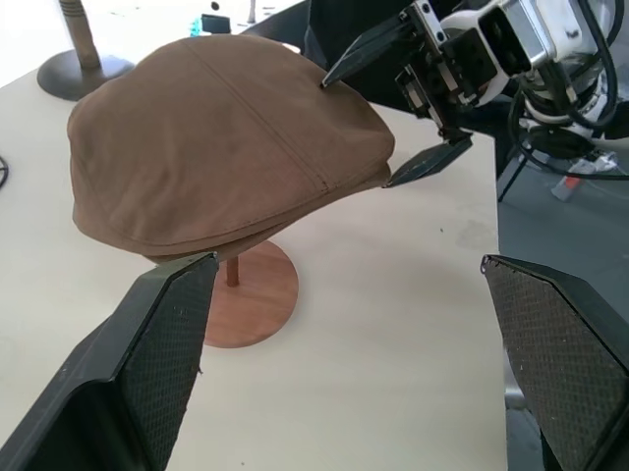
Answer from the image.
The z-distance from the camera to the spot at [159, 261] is 8.6 in.
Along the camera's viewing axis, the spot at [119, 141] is 9.2 in out.
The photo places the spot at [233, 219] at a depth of 8.6 in.
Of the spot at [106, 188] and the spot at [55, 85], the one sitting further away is the spot at [55, 85].
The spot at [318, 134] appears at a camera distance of 9.7 in.
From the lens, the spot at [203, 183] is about 8.9 in away.
